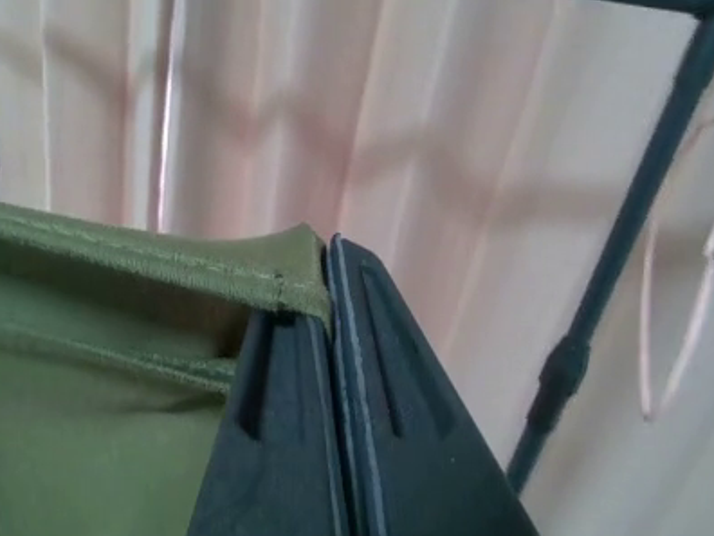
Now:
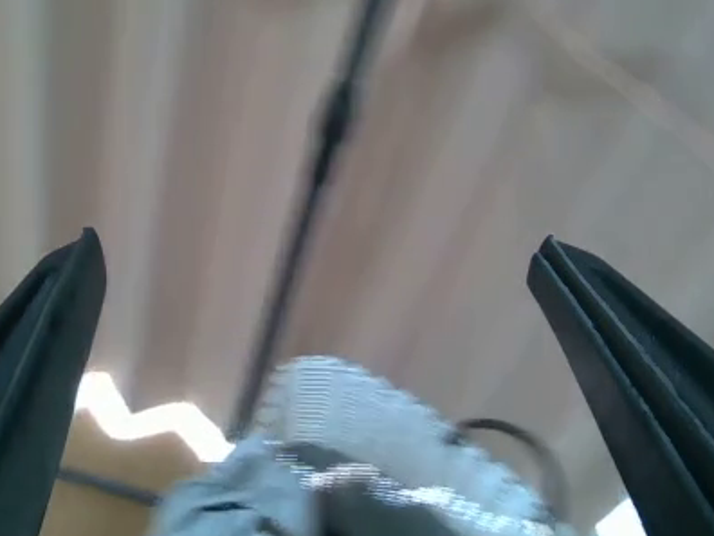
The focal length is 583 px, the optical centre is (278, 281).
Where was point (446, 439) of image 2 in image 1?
out of view
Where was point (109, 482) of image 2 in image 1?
out of view
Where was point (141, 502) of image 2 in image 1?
out of view
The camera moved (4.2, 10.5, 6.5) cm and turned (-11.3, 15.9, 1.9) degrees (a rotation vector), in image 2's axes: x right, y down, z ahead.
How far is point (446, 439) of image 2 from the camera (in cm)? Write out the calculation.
Match in image 1: out of view, so can't triangulate
Depth: about 72.1 cm
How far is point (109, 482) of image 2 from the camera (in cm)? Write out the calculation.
Match in image 1: out of view, so can't triangulate
Depth: about 99.5 cm
